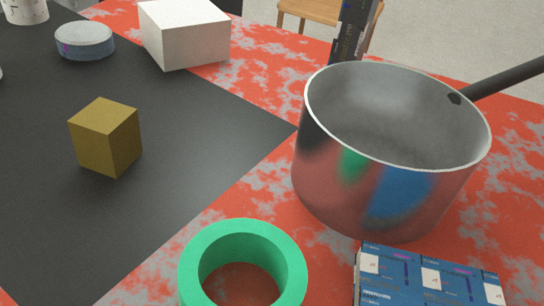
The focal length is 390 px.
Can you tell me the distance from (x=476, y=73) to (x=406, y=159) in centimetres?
234.4

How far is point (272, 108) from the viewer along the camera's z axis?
0.59 m

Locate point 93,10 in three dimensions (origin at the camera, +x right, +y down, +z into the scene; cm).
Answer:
(-35.0, -28.0, 76.5)

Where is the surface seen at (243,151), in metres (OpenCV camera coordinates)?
(-0.037, -0.002, 0.509)

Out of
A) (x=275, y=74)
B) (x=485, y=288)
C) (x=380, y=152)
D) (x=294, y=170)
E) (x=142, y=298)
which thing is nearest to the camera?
(x=142, y=298)

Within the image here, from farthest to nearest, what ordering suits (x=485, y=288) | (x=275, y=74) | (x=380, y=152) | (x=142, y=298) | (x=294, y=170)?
1. (x=275, y=74)
2. (x=380, y=152)
3. (x=294, y=170)
4. (x=485, y=288)
5. (x=142, y=298)

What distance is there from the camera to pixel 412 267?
0.38 metres

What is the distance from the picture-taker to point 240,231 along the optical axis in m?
0.35

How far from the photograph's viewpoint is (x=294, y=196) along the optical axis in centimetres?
46.1

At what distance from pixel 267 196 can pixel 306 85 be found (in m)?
0.14

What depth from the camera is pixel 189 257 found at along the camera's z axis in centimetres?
32.9

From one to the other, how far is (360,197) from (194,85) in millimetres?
342

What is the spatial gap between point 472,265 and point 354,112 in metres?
0.24

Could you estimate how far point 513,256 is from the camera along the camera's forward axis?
433mm

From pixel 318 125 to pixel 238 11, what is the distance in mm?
1834

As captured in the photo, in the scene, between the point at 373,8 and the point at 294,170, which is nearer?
the point at 294,170

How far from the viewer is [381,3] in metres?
1.93

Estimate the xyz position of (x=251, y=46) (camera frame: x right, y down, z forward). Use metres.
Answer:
(-0.038, -0.200, 0.733)

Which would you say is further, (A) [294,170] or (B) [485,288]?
(A) [294,170]

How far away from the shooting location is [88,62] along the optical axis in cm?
62.2

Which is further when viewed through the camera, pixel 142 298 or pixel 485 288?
pixel 485 288

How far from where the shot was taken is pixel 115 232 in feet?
1.29

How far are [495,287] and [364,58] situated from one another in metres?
0.49
